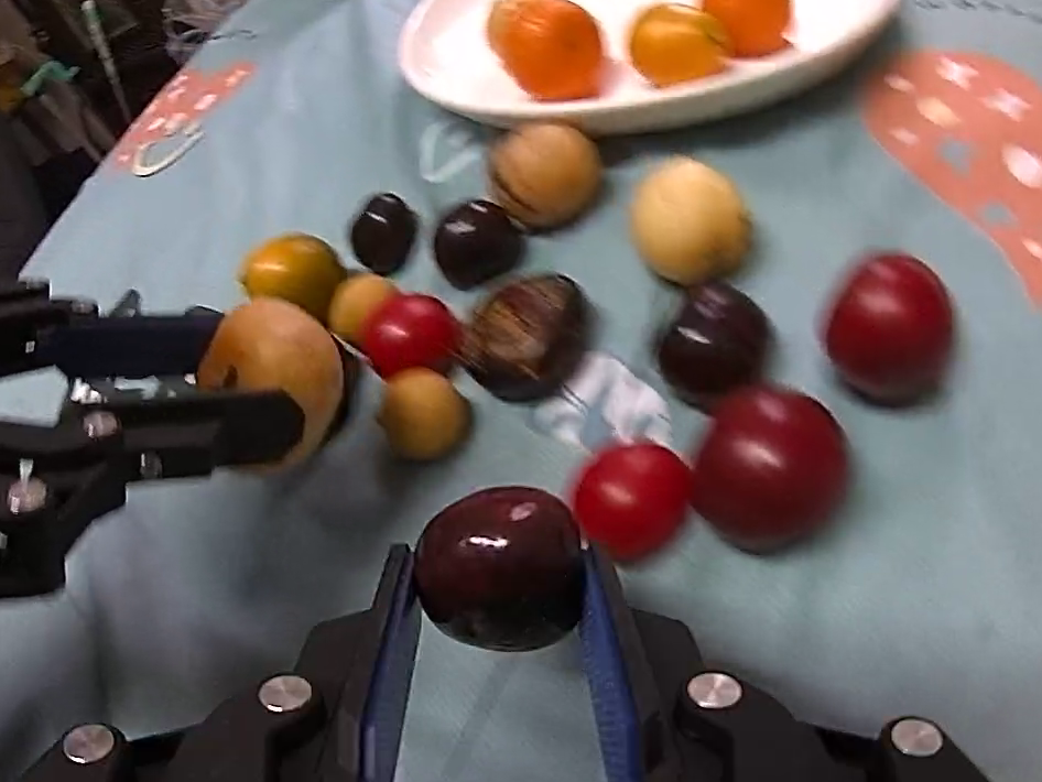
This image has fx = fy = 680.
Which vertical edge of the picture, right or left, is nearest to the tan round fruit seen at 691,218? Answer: Right
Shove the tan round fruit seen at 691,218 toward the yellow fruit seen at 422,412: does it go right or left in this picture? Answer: Left
